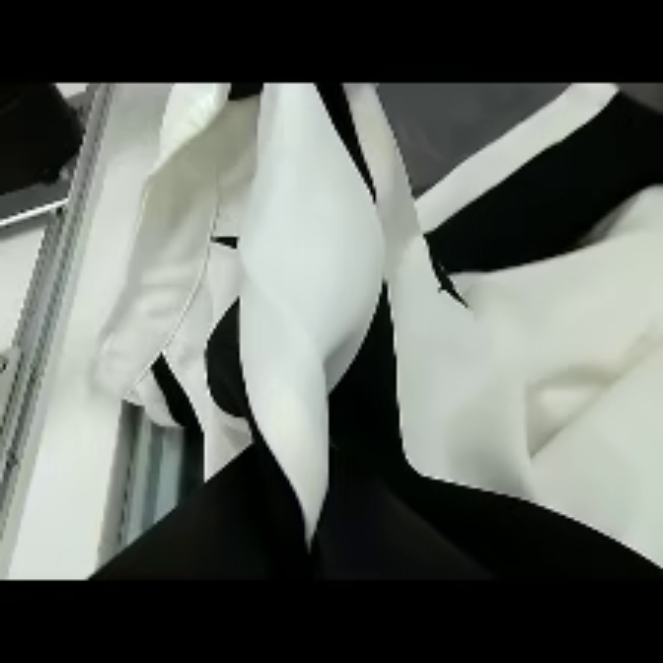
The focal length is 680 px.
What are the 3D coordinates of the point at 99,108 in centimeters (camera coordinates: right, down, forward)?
(-21.2, -29.3, 76.4)

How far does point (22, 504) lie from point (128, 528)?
90 millimetres

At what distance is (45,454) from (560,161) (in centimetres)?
40.8

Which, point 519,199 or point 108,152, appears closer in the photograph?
point 519,199

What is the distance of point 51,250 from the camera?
61.9 cm

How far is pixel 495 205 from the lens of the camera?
45.6cm

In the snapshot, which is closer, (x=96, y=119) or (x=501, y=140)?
(x=501, y=140)

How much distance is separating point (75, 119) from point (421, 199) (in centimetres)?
39.9

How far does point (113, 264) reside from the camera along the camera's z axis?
58.0 cm

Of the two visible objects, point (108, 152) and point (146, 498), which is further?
point (108, 152)

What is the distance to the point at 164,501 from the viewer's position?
41.7cm

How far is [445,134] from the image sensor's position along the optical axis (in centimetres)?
53.7

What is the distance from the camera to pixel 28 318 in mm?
568

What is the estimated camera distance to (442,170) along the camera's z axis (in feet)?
1.681

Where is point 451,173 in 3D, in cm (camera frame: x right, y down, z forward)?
(12.1, -14.5, 50.3)

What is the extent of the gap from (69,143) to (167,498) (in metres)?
0.432

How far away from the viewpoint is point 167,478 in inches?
16.81

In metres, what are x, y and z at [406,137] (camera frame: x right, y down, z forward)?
(0.097, -0.188, 0.552)

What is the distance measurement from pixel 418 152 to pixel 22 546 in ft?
1.334

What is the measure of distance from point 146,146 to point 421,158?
29.6 centimetres

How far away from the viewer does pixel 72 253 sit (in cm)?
61.2
